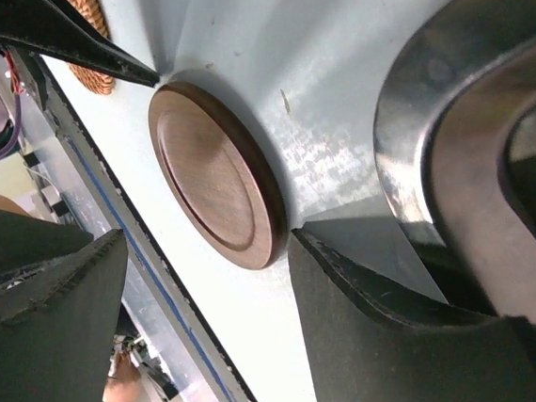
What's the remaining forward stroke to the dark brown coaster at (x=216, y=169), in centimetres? 2.4 cm
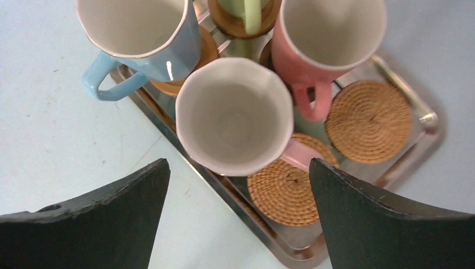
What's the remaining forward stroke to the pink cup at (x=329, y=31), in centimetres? 12.4 cm
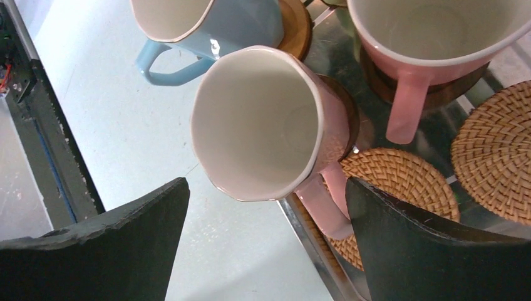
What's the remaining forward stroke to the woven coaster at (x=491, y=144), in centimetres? 4.2 cm
